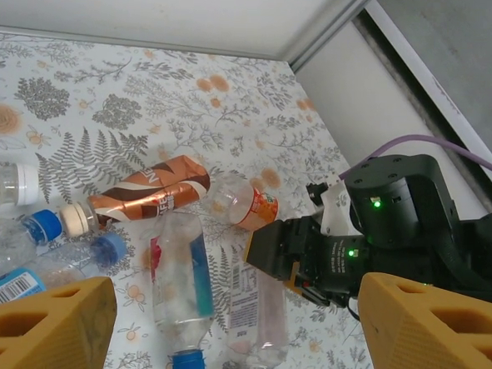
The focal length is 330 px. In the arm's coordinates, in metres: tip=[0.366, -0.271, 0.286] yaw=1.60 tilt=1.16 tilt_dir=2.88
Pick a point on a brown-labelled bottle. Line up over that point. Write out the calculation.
Brown-labelled bottle: pixel (146, 194)
Going straight down, the gripper lands at: (65, 367)
Error right in the image ≈ 0.032 m
Error up in the image ≈ 0.159 m
Image right, in the arm's axes = (cos(yaw), sin(yaw)) = (cos(1.60), sin(1.60)) = (-0.029, 1.000)
Image up, in the arm's axes = (-sin(yaw), cos(yaw)) = (-1.000, -0.029)
Move = error right × image right + error up × image up = 0.032 × (-0.029, 1.000) + 0.159 × (-1.000, -0.029) = (-0.160, 0.027) m
Target = tip + move = (0.366, -0.271) + (-0.160, 0.027) = (0.206, -0.244) m
Length of the move = √((-0.160)² + 0.027²) = 0.162 m
Lined up already (within 0.02 m)? 0.162 ≥ 0.02, so no
